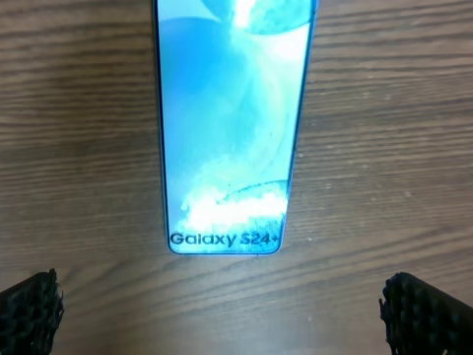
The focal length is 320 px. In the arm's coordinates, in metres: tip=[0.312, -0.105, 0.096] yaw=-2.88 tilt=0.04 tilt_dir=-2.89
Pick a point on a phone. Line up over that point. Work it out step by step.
Phone: pixel (233, 48)
Where the gripper would land: (204, 162)
Gap right in the picture ≈ 0.013 m
Gap up in the picture ≈ 0.061 m
Picture right, in the arm's axes = (cos(yaw), sin(yaw)) = (cos(-2.88), sin(-2.88)) = (-0.966, -0.259)
Picture up, in the arm's axes = (-sin(yaw), cos(yaw)) = (0.259, -0.966)
Move = gap right * picture right + gap up * picture up = 0.013 * (-0.966, -0.259) + 0.061 * (0.259, -0.966) = (0.003, -0.062) m
Goal = tip + move = (0.312, -0.105) + (0.003, -0.062) = (0.315, -0.167) m
Distance to move = sqrt(0.003^2 + (-0.062)^2) = 0.062 m
Lined up before moving (within 0.02 m)? 0.062 >= 0.02, so no
